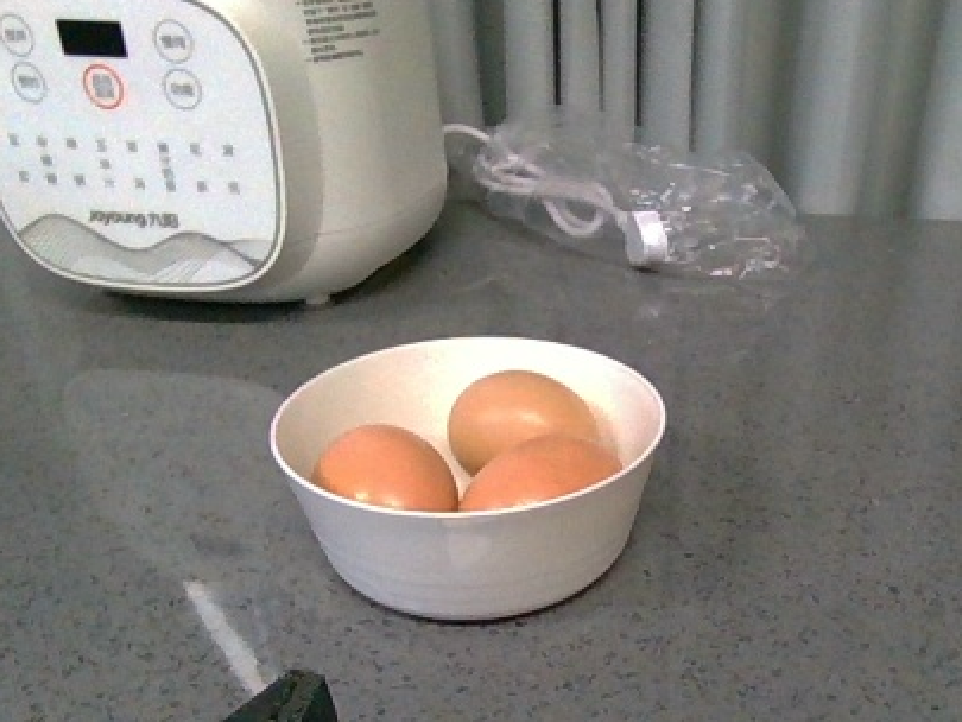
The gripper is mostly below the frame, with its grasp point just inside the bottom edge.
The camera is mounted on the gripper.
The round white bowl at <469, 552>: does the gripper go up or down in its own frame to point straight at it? down
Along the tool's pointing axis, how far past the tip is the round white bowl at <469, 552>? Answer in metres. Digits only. 0.133
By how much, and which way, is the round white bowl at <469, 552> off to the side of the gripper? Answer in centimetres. left by 5.0
